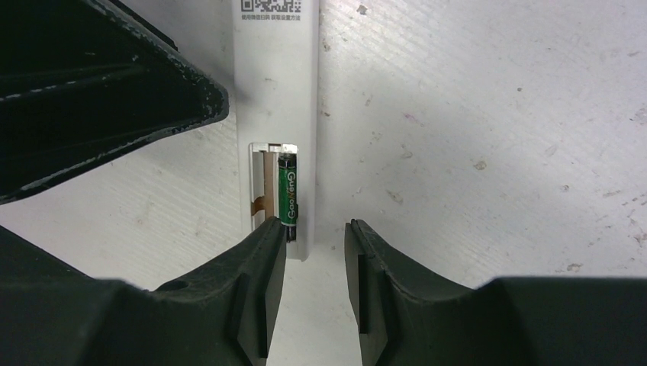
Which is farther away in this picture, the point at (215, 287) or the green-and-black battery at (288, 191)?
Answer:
The green-and-black battery at (288, 191), it's more distant.
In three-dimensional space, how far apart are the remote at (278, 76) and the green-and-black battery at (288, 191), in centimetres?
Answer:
My estimate is 5.2 centimetres.
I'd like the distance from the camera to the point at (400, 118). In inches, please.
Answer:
Looks like 6.4 inches.
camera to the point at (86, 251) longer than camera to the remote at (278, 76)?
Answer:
Yes
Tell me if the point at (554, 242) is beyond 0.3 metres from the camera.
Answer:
No
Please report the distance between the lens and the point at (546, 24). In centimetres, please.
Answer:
Depth: 14.3 centimetres.
